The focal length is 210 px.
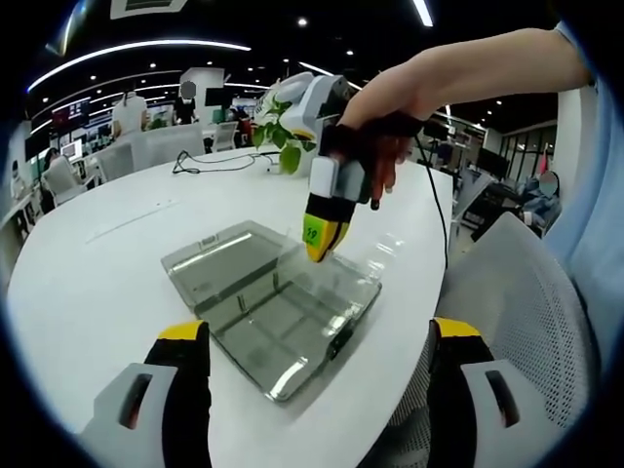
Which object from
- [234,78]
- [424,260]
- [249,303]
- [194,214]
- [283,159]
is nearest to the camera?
[249,303]

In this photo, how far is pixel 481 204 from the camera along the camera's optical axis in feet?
6.905

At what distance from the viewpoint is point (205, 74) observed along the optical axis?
334.0cm

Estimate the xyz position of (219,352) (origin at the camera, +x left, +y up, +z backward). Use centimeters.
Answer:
(9.6, -11.9, -16.2)

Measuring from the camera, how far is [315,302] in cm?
23.7

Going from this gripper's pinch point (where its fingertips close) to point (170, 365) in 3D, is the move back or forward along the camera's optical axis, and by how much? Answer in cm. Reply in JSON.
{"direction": "back", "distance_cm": 6.3}

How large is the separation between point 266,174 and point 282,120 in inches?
20.29

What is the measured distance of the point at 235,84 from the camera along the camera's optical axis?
4028mm

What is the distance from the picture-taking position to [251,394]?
0.132m

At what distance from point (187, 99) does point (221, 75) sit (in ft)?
6.689

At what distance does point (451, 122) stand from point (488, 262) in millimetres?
5741

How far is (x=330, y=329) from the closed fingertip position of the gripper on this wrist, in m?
0.103

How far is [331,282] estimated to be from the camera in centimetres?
25.3

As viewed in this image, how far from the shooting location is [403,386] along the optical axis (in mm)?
148

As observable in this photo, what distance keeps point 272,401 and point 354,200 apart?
19.0 cm

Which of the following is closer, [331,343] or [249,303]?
[331,343]

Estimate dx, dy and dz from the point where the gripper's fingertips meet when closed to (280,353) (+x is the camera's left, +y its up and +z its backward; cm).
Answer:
(3.9, -5.9, -5.8)

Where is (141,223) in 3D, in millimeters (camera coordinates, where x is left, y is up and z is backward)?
(384, 20, -329)

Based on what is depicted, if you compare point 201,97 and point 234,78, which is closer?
point 201,97

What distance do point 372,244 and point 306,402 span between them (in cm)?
28.9

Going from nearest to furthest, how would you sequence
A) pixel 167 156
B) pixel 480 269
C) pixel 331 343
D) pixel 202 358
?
pixel 202 358, pixel 331 343, pixel 480 269, pixel 167 156

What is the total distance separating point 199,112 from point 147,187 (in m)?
3.468

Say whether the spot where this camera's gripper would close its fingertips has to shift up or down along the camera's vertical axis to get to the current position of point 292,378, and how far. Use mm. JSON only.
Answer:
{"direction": "down", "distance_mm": 75}

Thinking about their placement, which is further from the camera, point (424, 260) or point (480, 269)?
point (424, 260)

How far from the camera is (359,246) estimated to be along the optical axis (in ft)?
1.175

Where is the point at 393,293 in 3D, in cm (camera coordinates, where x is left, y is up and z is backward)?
(-10.6, -8.5, -26.4)

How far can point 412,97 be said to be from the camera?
0.132m
